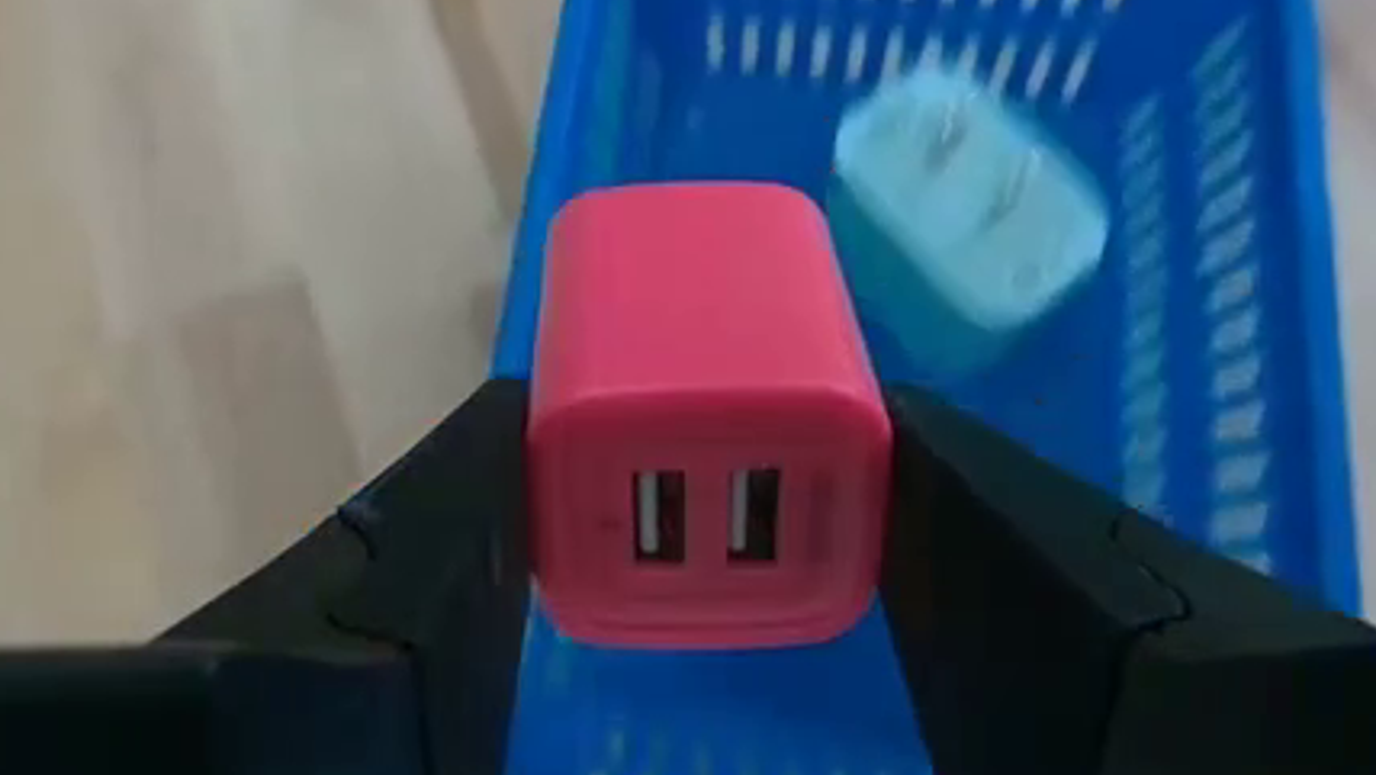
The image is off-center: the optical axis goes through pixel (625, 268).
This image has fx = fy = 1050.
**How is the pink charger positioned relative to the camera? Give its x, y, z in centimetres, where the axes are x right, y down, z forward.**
[0.7, 1.5, 8.7]

